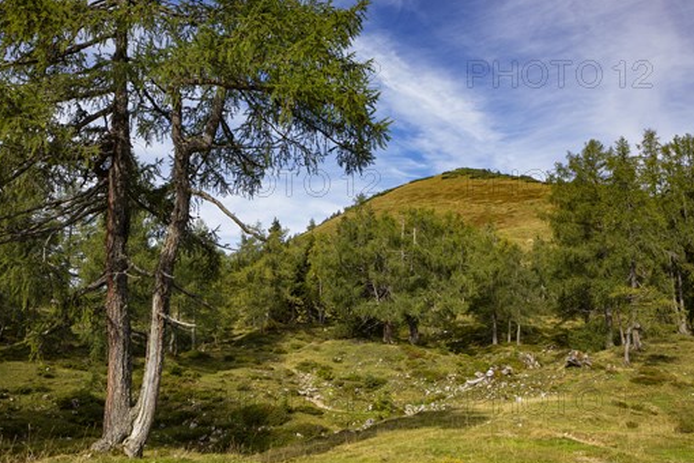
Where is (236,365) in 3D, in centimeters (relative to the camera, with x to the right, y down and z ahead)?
(-946, 1140, 4092)

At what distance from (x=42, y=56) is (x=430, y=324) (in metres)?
44.3

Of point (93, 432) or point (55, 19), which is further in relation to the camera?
point (93, 432)

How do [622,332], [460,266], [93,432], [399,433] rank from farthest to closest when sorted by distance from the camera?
1. [460,266]
2. [622,332]
3. [93,432]
4. [399,433]

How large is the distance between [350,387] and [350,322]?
68.6ft

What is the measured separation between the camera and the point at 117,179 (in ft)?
34.6

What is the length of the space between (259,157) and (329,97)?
3.07 m

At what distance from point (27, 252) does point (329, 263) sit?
4240 centimetres

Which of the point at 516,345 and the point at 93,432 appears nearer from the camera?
the point at 93,432

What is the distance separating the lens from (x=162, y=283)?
33.5ft

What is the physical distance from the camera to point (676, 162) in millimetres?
46907

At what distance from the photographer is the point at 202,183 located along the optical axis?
1213 centimetres

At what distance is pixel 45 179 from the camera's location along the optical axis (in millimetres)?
9567

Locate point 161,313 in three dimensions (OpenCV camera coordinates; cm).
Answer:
(-386, 171, 989)

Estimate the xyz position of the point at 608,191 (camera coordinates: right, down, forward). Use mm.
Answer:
(17108, -2637, 32192)

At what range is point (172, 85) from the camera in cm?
930

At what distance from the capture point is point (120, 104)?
10410 millimetres

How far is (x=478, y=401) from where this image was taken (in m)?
25.3

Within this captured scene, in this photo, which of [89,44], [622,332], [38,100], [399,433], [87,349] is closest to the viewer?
[38,100]

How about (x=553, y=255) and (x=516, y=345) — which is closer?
(x=553, y=255)

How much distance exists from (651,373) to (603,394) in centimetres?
565

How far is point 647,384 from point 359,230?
3277 centimetres

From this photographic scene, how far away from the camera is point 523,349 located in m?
44.6
